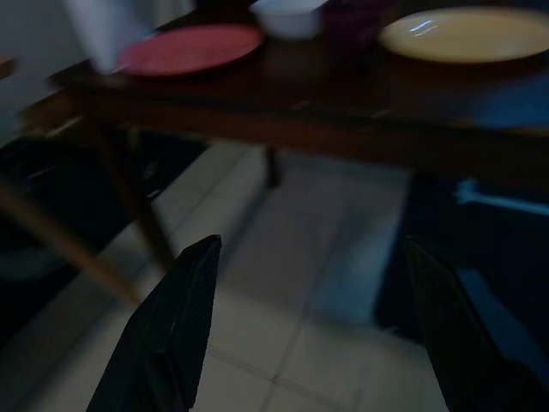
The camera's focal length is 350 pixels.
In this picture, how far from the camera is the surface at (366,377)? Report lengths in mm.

~755 millimeters

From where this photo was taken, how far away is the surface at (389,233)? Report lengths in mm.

~1032 millimeters

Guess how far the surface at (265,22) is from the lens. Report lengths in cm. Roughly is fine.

~56 centimeters

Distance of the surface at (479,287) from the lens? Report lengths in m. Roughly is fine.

~0.08 meters

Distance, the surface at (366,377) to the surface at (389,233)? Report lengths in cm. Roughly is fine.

~42 centimeters

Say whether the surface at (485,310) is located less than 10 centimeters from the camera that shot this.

yes

